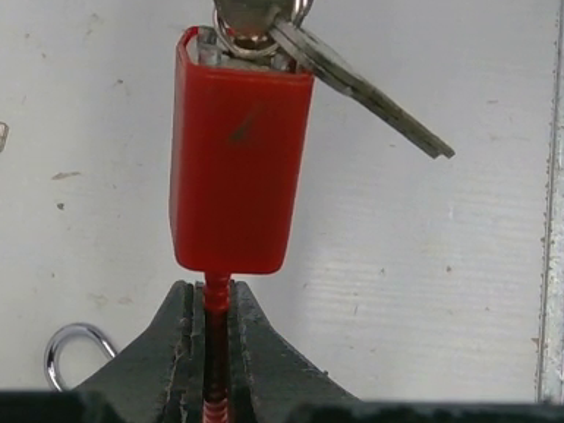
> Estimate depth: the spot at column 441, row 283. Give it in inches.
10.6 in
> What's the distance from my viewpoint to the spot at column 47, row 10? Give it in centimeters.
30.9 cm
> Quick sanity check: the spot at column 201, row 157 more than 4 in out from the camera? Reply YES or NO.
NO
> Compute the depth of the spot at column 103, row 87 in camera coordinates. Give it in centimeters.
29.8 cm
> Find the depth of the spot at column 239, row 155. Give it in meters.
0.080 m
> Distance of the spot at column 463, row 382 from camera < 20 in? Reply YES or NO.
YES
